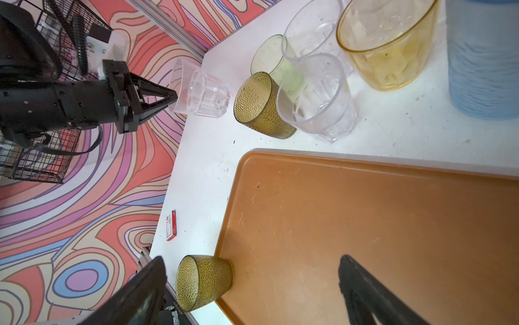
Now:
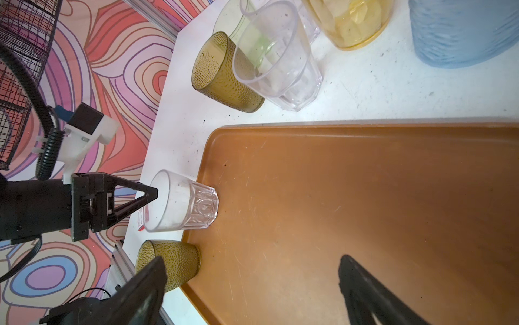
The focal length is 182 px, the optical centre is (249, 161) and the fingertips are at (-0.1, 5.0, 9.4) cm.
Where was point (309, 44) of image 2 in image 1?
[348, 87]
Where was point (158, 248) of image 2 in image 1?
[200, 264]
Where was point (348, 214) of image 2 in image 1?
[386, 246]
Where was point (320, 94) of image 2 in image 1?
[355, 129]
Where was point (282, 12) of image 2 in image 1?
[324, 61]
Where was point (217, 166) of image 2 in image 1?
[249, 187]
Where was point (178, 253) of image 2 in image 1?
[216, 269]
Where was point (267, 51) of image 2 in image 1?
[304, 88]
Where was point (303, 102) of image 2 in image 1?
[338, 136]
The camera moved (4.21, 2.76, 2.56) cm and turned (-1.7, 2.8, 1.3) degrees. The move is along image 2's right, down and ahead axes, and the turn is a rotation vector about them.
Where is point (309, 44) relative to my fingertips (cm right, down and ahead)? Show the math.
Same point in image 1: (348, 87)
Lens distortion: small
Without the rotation = (348, 87) rotated by (1.7, -2.8, -1.3) degrees = (336, 80)
Shift in y = 80 - 44 = 36 px
Pixels from centre = 80 - 161 = -81 px
Depth = (focal length · move down - pixels from centre · move ahead) / shift = (182 · 2.76 - (-81) · 2.56) / 36 = (502.32 - (-207.36)) / 36 = 709.68 / 36 = 19.7 cm
Right of the camera ≈ 6.6 cm
Down from the camera ≈ -11.9 cm
From the fingertips = (right, down, depth) - fingertips = (6.6, -11.9, 19.7) - (-0.1, 5.0, 9.4) = (6.7, -16.9, 10.3) cm
Between the fingers? no
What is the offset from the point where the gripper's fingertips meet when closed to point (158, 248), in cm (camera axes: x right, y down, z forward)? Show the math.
Same point in image 1: (200, 264)
Lens distortion: small
Without the rotation = (200, 264) rotated by (1.7, -2.8, -1.3) degrees = (194, 260)
Shift in x = 194 - 158 = 36 px
Pixels from centre = 194 - 249 = -55 px
Depth = (focal length · move right - pixels from centre · move ahead) / shift = (182 · 4.21 - (-55) · 2.56) / 36 = (766.22 - (-140.8)) / 36 = 907.02 / 36 = 25.2 cm
Right of the camera ≈ -12.5 cm
Down from the camera ≈ 11.2 cm
From the fingertips = (right, down, depth) - fingertips = (-12.5, 11.2, 25.2) - (-0.1, 5.0, 9.4) = (-12.4, 6.2, 15.8) cm
Between the fingers? no
